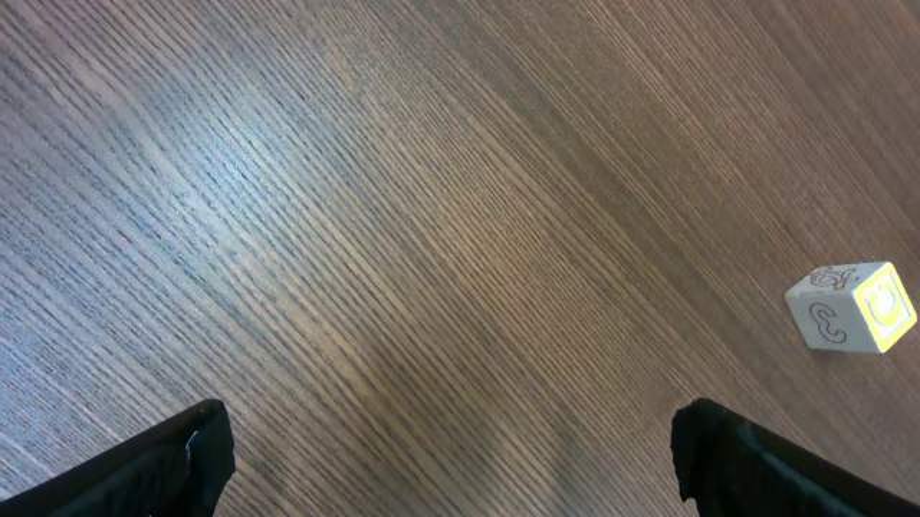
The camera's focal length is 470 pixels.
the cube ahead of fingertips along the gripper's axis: 9.7 centimetres.
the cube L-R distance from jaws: Right: 16.4 centimetres.
